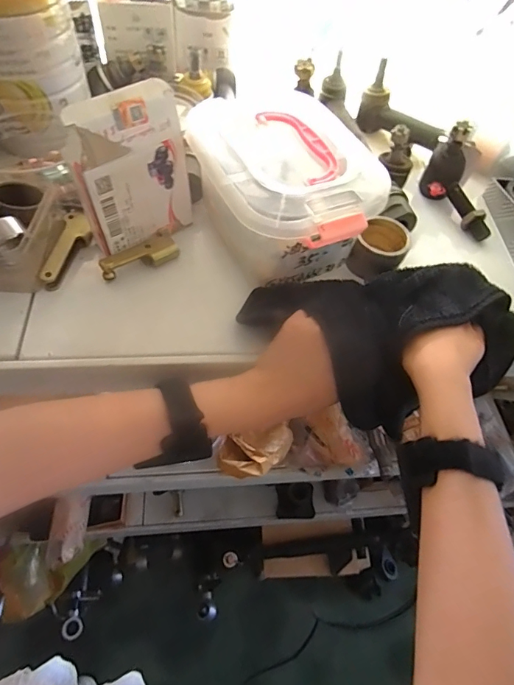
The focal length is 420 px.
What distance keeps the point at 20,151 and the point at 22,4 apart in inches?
6.54

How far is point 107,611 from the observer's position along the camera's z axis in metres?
1.098

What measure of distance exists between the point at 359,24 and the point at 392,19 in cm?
14.4

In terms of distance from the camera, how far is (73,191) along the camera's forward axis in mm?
467

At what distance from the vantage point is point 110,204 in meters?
0.395

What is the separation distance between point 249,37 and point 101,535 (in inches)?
71.66

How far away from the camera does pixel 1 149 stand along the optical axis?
0.521 metres

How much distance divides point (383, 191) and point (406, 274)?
87mm

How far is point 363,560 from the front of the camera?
42.70 inches

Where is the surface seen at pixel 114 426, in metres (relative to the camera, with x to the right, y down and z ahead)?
(-0.102, 0.060, 0.303)

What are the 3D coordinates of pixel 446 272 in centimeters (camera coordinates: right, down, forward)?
(19.5, -7.1, 43.5)

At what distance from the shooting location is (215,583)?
1.137 meters

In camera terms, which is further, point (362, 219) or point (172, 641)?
point (172, 641)

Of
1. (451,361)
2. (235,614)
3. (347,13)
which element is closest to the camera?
(451,361)

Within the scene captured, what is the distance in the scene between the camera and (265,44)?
5.564ft

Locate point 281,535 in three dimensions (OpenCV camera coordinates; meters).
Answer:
(0.064, 0.499, 1.094)

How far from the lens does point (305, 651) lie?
1175mm

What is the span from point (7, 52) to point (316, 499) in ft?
3.151

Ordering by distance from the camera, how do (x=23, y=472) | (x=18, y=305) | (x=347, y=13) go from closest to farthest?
(x=23, y=472) → (x=18, y=305) → (x=347, y=13)

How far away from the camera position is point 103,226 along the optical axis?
405 mm

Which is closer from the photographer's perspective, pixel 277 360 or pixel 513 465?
pixel 277 360

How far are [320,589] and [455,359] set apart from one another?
3.730 ft
